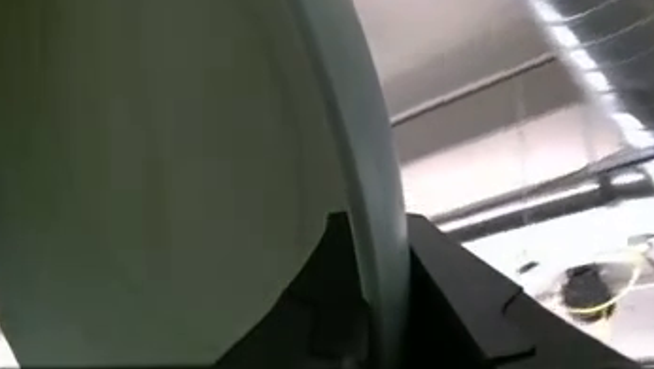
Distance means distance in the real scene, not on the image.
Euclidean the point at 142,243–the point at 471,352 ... 12.8 cm.
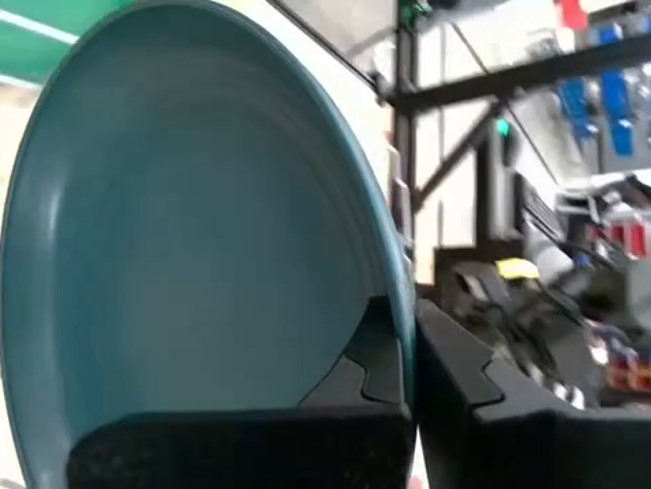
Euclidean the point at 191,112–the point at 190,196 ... 2.8 cm.
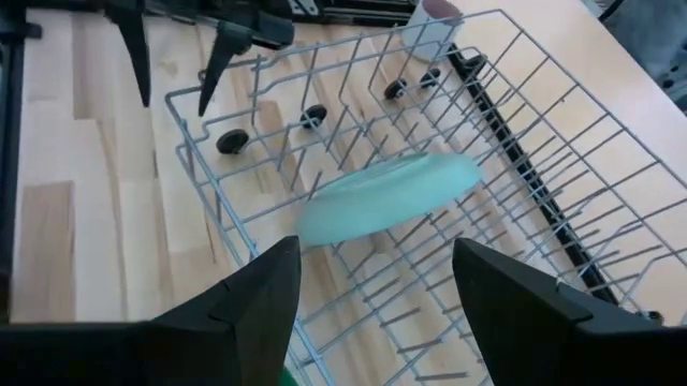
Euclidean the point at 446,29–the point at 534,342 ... 72.0 cm.
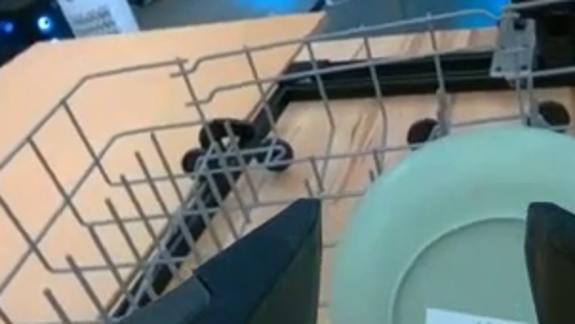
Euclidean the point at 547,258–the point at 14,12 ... 351.8 cm.
